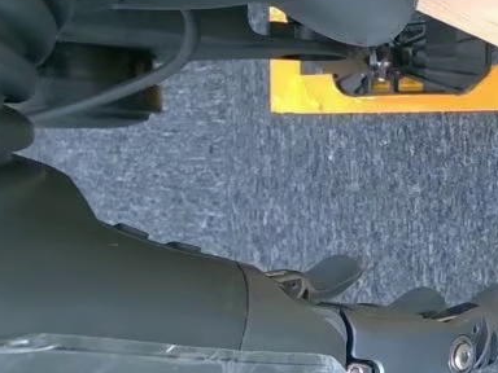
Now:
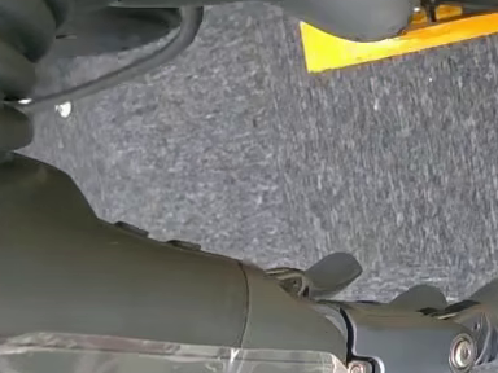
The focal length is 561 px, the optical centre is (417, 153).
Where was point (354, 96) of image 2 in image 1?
[311, 143]
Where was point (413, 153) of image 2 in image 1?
[358, 207]
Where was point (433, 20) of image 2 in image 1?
[396, 89]
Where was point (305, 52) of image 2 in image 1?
[271, 92]
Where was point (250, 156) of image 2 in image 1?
[202, 180]
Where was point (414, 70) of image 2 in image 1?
[371, 130]
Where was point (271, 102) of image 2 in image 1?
[230, 133]
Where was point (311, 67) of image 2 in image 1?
[275, 108]
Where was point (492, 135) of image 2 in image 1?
[434, 204]
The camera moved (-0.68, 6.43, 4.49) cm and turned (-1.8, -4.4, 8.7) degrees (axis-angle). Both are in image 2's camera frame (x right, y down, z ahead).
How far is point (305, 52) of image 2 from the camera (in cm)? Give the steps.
In image 1: (271, 92)
Lens distortion: small
Without the rotation = (271, 92) rotated by (1.8, 4.4, -8.7) degrees = (307, 95)
Shift in y = 95 - 52 = 43 px
Pixels from centre = 95 - 153 = -58 px
Depth = (focal length * move down - pixels from centre * move ahead) / shift = (561 * 6.43 - (-58) * 4.49) / 43 = (3607.23 - (-260.42)) / 43 = 3867.65 / 43 = 89.9 cm
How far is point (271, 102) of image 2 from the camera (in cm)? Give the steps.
In image 1: (230, 133)
Lens distortion: small
Without the rotation = (230, 133) rotated by (1.8, 4.4, -8.7) degrees = (274, 141)
Shift in y = 141 - 102 = 39 px
Pixels from centre = 141 - 153 = -12 px
Depth = (focal length * move down - pixels from centre * move ahead) / shift = (561 * 6.43 - (-12) * 4.49) / 39 = (3607.23 - (-53.88)) / 39 = 3661.11 / 39 = 93.9 cm
